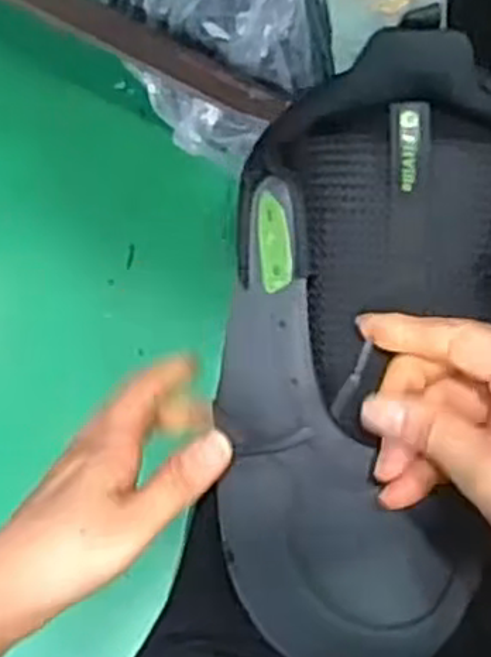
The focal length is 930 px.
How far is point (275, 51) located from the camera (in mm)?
788

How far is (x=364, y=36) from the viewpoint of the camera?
0.397 m

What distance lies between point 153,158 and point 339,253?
0.542m

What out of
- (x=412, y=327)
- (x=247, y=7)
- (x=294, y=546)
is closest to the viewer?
(x=412, y=327)

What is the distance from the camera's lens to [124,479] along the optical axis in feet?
1.341

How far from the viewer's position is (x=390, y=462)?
0.356 m

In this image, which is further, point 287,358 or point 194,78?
point 194,78

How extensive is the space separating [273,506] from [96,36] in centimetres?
58.2

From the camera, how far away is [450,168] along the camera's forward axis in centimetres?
37.6

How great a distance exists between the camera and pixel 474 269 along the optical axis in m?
0.378

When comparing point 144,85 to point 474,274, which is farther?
point 144,85

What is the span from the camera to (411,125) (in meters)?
0.367

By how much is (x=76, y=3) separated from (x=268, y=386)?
1.908ft

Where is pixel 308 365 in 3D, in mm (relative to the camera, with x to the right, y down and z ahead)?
(26, 15, 382)

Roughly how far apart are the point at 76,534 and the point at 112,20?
592mm

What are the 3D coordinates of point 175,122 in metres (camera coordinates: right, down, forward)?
(-0.059, -0.179, 0.852)

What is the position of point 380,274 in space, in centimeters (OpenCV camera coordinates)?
(5.6, -2.2, 38.5)

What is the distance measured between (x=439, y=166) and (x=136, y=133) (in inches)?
22.75

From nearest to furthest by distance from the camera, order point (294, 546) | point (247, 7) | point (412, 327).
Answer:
point (412, 327) < point (294, 546) < point (247, 7)

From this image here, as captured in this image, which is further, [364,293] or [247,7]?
[247,7]

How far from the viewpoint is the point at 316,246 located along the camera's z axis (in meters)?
0.389

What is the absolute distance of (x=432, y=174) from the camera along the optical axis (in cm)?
37.6

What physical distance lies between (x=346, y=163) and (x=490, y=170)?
59 mm
